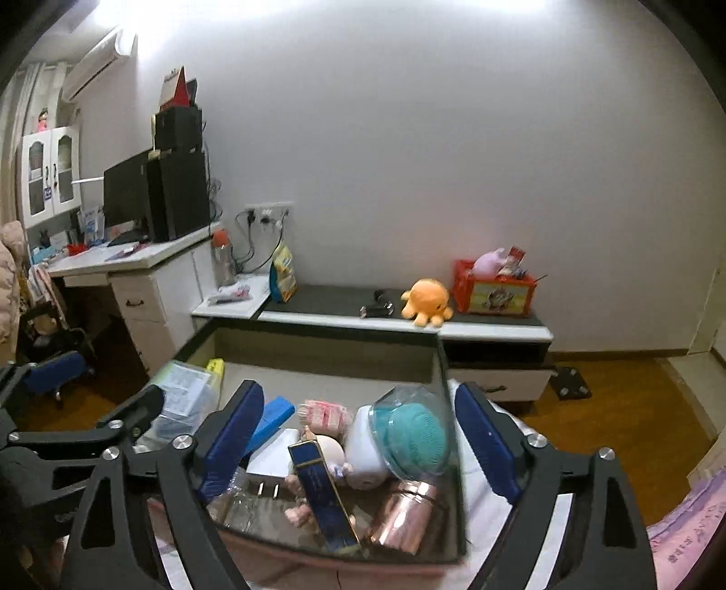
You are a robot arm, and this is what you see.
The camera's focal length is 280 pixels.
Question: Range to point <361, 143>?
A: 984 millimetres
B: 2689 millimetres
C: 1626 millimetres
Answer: A: 984 millimetres

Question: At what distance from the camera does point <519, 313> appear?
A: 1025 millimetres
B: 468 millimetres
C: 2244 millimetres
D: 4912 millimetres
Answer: A: 1025 millimetres

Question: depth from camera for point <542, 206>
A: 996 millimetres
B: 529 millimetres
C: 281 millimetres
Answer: A: 996 millimetres

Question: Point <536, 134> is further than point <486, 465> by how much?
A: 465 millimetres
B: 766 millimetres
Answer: B: 766 millimetres

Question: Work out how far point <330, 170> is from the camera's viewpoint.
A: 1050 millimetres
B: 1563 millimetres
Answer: A: 1050 millimetres

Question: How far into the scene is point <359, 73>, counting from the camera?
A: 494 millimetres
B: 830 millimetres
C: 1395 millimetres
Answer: B: 830 millimetres

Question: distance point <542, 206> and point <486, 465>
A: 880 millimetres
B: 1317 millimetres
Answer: B: 1317 millimetres

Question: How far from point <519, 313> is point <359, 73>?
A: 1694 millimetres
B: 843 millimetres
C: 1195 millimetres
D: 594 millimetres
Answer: C: 1195 millimetres

